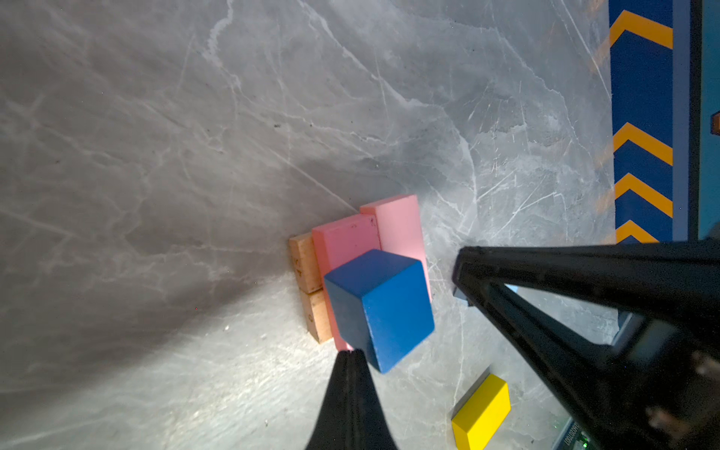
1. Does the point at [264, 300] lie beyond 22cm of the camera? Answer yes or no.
no
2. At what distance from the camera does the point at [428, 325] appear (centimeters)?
It's about 9.9cm away.
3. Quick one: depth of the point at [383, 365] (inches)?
I'd estimate 3.5in.
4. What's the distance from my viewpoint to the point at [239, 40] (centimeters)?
That's 11.5cm.
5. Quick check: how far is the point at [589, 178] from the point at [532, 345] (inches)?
It's about 14.9in.
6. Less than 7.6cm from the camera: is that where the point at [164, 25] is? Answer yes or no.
no
